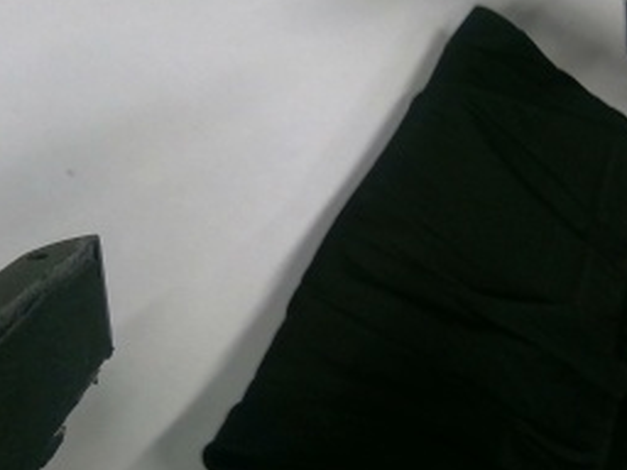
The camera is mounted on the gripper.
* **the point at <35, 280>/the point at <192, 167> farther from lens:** The point at <192, 167>.
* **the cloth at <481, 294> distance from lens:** 15.0 cm.
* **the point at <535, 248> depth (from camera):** 17.0 cm.
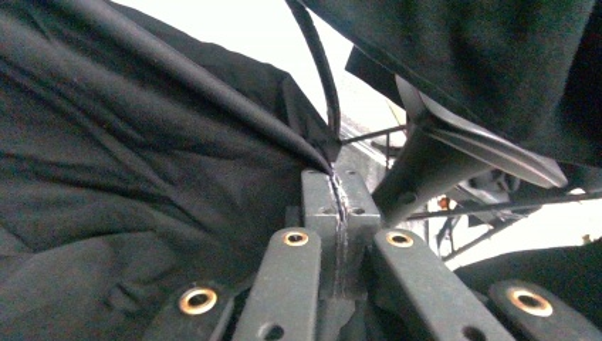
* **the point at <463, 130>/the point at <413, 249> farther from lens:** The point at <463, 130>.
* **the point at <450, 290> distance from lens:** 5.8 cm.
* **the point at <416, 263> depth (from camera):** 6.6 cm.
